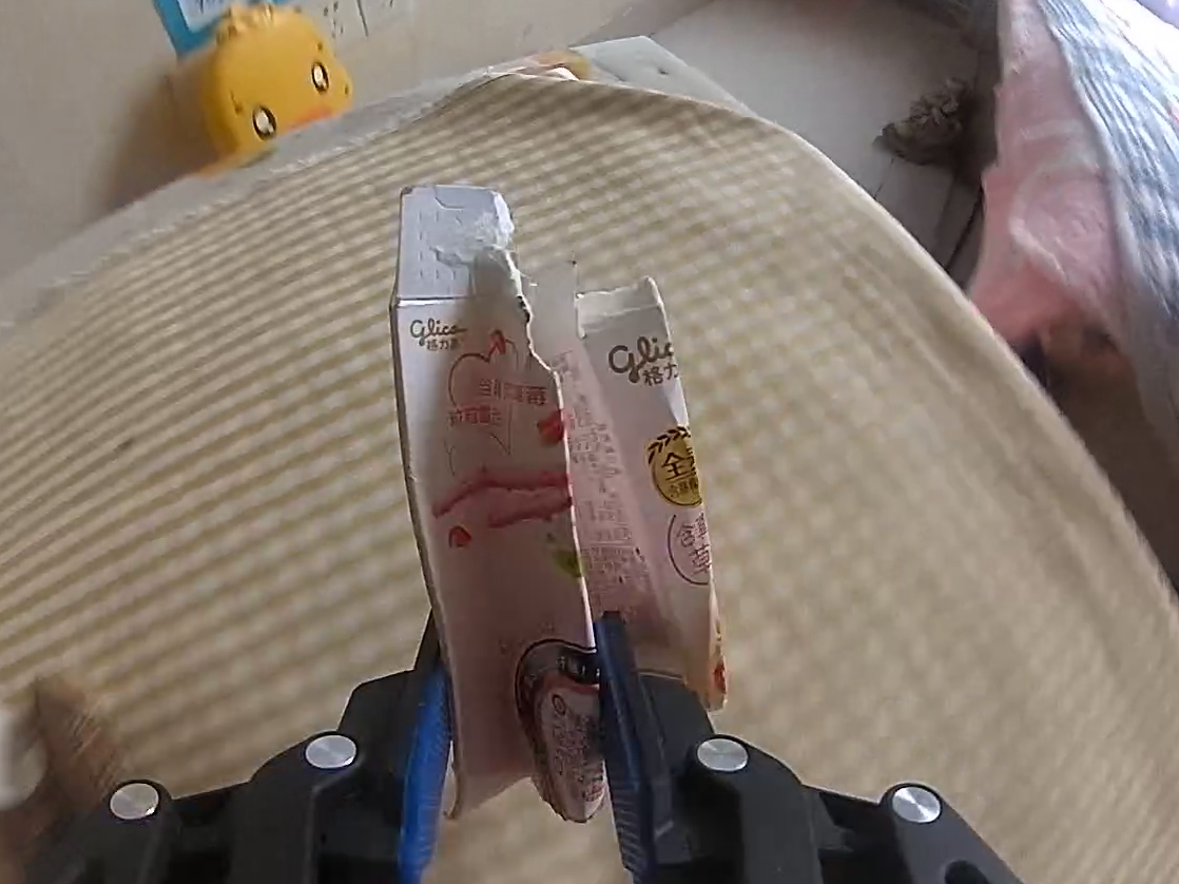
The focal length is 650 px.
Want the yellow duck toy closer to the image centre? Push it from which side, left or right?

Left

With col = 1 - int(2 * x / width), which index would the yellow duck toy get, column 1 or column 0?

Column 1

